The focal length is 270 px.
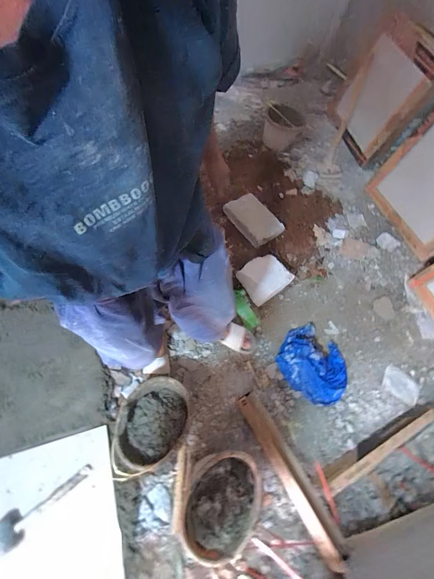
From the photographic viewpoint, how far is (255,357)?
125.9 cm

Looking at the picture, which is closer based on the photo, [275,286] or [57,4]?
[57,4]

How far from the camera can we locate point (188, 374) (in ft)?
3.93

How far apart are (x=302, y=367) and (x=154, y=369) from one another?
646mm

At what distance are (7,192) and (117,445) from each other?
0.93 metres

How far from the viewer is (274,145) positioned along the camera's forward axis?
1888mm

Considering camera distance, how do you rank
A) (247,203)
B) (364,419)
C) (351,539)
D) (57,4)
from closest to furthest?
1. (57,4)
2. (351,539)
3. (364,419)
4. (247,203)

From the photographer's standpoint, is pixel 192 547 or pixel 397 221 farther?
pixel 397 221

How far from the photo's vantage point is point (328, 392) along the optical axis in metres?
1.17

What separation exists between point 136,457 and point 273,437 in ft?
1.68

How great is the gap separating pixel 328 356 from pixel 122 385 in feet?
3.07

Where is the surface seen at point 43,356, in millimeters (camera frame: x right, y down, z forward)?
(-728, 280, 1123)

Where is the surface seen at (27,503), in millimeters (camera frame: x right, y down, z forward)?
(-645, 732, 914)

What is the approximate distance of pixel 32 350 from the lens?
1.12 meters

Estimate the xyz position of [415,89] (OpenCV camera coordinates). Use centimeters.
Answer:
(112.0, -113.0, 151.1)

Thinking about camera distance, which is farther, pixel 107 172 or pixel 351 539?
pixel 351 539

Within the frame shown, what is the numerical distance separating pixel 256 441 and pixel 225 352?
0.38 metres

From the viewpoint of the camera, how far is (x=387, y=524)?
99.4 centimetres

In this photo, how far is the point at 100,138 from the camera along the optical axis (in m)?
0.18

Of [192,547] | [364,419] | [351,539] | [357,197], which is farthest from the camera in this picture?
[357,197]

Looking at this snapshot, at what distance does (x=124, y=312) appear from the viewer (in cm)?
55.3

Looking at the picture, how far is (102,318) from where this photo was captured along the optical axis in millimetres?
541

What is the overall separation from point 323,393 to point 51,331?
4.010 feet
